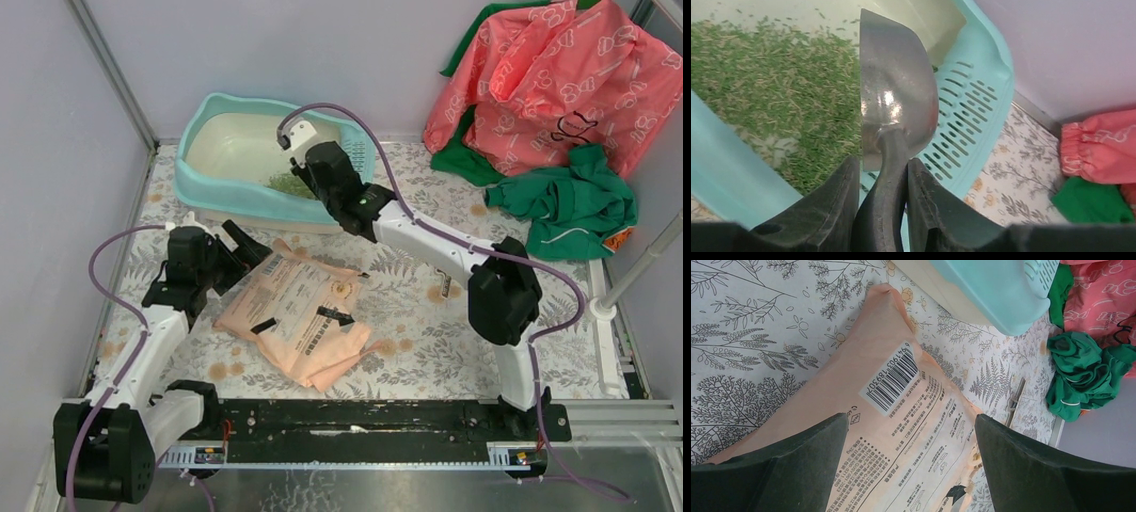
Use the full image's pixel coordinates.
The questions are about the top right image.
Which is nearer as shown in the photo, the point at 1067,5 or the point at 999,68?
the point at 999,68

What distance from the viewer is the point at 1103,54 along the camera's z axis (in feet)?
1.435

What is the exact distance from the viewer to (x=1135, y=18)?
0.386m

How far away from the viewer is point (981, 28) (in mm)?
373

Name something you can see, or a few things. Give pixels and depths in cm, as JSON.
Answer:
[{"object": "metal scoop", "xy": [894, 97], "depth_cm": 16.0}]

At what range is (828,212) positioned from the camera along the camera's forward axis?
3.37 inches

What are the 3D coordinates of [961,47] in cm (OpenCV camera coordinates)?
(5.0, -8.3, 37.8)

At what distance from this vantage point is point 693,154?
0.700ft

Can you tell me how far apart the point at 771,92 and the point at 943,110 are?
17.9 centimetres

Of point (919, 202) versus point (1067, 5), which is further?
point (1067, 5)

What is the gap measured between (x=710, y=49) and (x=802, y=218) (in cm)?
33.4

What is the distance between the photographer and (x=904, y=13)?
444 mm

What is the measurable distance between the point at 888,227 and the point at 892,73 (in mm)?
77

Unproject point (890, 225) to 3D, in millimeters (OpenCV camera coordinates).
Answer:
(-7, 31, 111)

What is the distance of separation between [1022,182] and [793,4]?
0.370 meters

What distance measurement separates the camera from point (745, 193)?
0.723ft

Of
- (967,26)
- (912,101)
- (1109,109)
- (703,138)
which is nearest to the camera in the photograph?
(912,101)

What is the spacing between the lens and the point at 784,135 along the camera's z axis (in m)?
0.353
